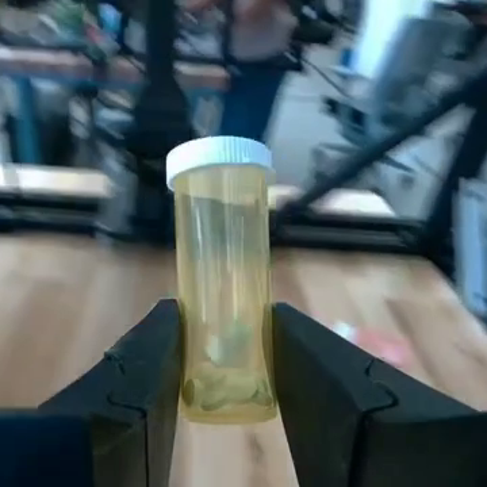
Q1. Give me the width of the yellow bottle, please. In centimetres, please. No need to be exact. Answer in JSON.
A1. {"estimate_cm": 2}

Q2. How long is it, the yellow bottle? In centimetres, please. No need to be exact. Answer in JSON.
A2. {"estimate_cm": 7}

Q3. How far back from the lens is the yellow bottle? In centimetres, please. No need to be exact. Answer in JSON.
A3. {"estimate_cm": 10}

